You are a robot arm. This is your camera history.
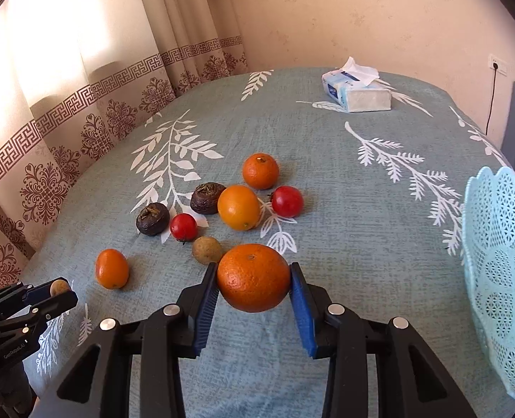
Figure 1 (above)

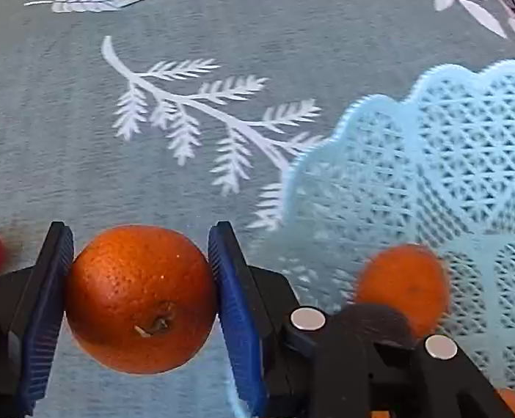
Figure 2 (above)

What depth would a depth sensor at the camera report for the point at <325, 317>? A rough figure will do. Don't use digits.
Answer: Four inches
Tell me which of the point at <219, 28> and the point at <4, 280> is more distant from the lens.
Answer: The point at <219, 28>
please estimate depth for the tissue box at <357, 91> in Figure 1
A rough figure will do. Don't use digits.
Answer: Twelve inches
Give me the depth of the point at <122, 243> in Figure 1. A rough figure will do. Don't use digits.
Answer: Eight inches
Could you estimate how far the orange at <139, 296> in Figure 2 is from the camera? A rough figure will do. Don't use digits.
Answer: Four inches
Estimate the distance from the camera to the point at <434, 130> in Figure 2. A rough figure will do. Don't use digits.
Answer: Eight inches
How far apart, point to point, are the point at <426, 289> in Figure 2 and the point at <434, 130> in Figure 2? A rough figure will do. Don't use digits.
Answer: Three inches
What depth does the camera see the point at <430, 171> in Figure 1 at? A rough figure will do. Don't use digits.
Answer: Eight inches
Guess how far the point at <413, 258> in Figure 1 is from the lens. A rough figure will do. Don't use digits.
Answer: Six inches
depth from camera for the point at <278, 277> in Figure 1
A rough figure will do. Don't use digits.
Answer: Four inches
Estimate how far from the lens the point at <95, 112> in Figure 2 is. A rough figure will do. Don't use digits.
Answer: Eleven inches
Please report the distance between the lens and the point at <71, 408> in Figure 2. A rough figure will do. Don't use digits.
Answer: Seven inches
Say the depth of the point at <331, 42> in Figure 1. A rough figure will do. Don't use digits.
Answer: Thirty-two inches
